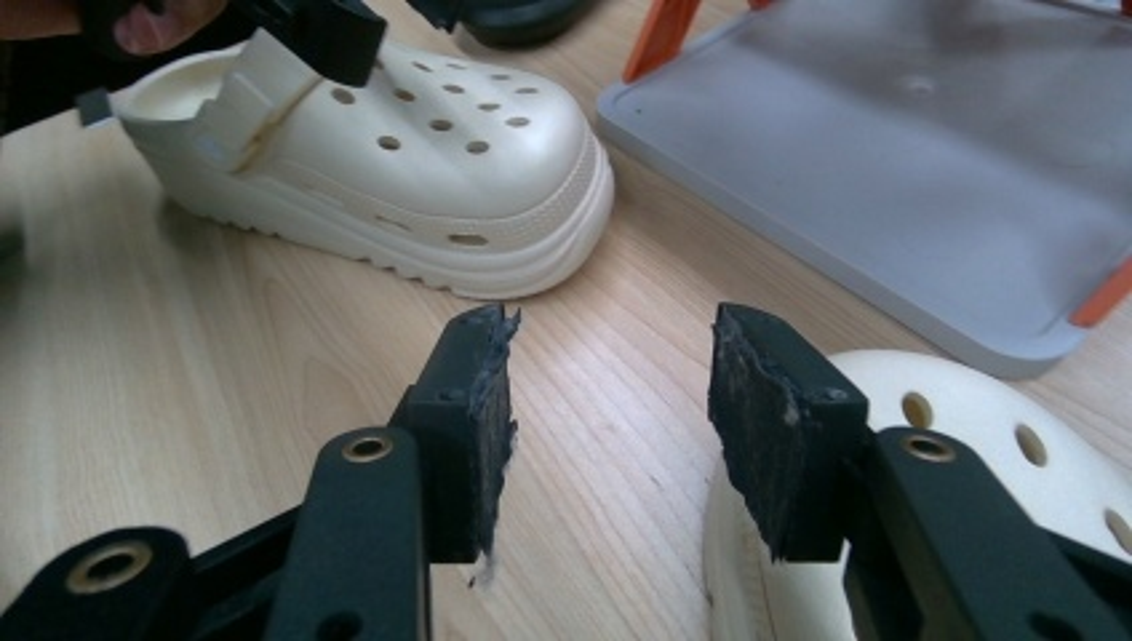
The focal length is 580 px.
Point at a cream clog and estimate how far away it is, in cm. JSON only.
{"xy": [433, 172], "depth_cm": 21.7}
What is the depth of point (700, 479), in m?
0.196
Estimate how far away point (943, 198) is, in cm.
24.8
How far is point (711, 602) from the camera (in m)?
0.168
